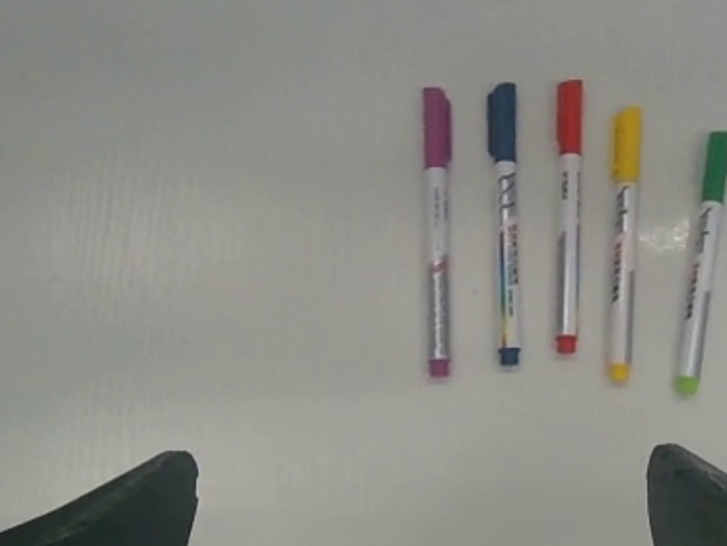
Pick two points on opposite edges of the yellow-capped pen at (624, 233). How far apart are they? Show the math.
Actual span ≈ 14.1 cm
Opposite edges: (621, 382), (628, 108)
Span in pixels = sqrt((628 - 621)^2 + (382 - 108)^2) = 274 px
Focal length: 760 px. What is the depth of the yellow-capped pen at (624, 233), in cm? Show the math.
Distance from the camera = focal length * actual span / span in pixels = 760 * 14.1 / 274 = 39.1 cm
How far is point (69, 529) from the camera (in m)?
0.097
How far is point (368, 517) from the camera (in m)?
0.337
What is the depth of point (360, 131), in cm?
36.9
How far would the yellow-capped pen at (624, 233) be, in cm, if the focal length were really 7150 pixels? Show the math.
Distance from the camera = focal length * actual span / span in pixels = 7150 * 14.1 / 274 = 367.9 cm
